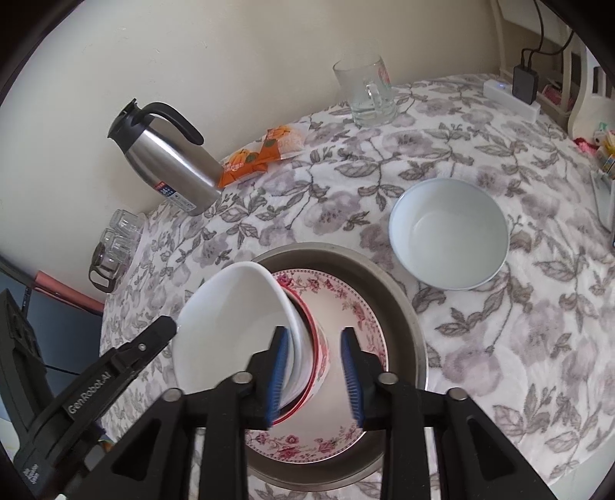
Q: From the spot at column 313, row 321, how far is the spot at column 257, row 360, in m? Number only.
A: 0.065
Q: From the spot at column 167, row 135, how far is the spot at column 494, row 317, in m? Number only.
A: 0.541
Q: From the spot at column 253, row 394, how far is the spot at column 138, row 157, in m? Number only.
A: 0.447
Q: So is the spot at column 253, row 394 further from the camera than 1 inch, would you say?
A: Yes
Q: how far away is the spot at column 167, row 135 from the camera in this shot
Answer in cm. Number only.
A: 31.3
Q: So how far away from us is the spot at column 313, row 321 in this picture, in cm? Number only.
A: 15.1
